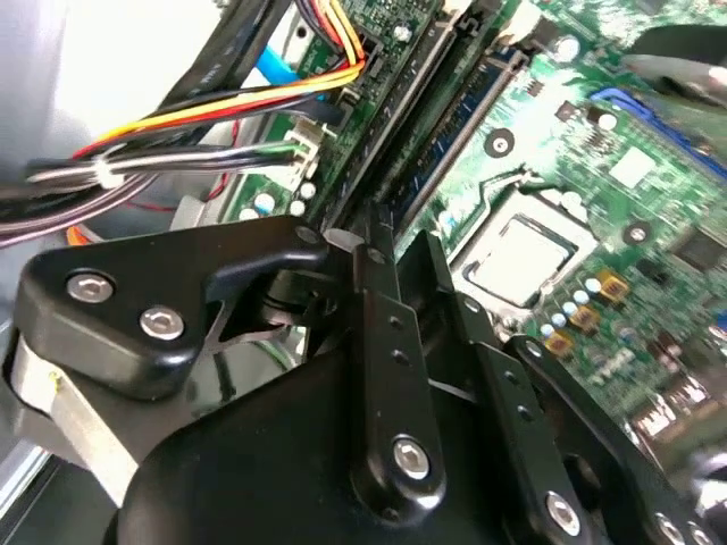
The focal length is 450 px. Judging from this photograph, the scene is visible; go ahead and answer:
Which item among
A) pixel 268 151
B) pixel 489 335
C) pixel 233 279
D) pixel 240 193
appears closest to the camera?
pixel 233 279

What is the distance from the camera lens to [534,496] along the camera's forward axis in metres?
0.067

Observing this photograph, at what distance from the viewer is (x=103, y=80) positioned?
0.182 m

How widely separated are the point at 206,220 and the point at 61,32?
0.295ft

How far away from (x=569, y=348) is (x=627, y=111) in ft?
0.372

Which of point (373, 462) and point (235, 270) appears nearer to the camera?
point (373, 462)

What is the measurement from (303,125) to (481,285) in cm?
10.3

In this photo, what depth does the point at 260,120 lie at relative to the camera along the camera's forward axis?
17.5 cm

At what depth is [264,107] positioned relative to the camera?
12.4cm

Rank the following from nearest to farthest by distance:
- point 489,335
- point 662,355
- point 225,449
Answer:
point 225,449
point 489,335
point 662,355

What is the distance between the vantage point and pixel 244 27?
0.365 feet

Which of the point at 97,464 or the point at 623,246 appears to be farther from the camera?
the point at 623,246

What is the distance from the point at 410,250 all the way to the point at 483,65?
0.068 meters

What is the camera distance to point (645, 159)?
176 millimetres

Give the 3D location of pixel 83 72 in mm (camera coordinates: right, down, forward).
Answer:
(-113, -80, 181)

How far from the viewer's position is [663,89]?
134 millimetres

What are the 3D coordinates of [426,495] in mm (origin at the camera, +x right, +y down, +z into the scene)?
(9, 31, 61)

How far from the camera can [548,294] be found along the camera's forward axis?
0.203 m

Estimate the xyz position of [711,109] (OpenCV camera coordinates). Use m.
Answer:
(0.089, -0.040, 0.113)

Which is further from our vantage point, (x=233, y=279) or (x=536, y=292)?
(x=536, y=292)

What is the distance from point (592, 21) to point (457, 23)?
0.051 m

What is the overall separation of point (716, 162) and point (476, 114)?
0.095 meters

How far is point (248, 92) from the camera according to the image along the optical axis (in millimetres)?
122
